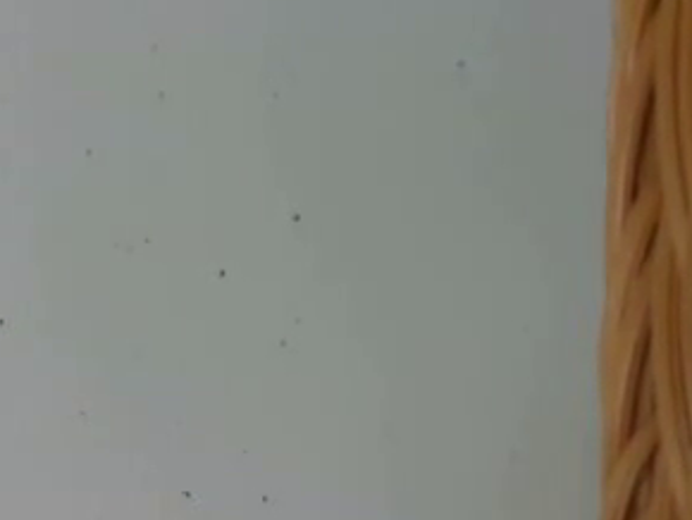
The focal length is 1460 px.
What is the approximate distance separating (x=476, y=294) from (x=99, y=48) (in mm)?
69

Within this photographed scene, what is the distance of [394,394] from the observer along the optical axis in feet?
0.74

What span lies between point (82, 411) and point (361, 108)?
0.06 metres

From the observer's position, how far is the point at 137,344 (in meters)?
0.21

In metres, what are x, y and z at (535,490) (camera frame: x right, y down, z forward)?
(0.030, 0.036, 0.230)

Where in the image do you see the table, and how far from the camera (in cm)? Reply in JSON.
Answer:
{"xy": [17, 301], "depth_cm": 20.6}

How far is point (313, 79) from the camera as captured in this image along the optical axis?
0.23 metres

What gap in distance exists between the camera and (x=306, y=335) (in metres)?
0.22

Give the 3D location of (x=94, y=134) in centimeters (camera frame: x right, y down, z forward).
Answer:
(-3.7, -1.8, 21.3)

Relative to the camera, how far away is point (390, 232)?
0.747 ft

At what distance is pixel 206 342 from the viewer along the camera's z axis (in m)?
0.21

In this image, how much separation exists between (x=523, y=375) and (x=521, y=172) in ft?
0.11

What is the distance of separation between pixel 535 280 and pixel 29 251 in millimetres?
81

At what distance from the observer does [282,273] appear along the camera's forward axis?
221mm

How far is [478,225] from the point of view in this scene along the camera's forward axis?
23.3cm
